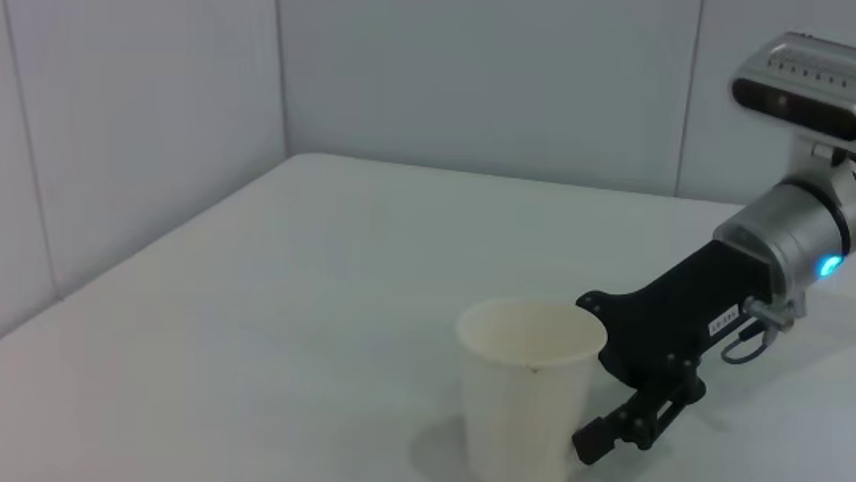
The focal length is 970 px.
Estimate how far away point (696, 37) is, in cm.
85.5
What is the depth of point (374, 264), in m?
0.727
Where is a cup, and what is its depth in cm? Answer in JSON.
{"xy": [529, 349], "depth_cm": 49.5}
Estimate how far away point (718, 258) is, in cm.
49.8
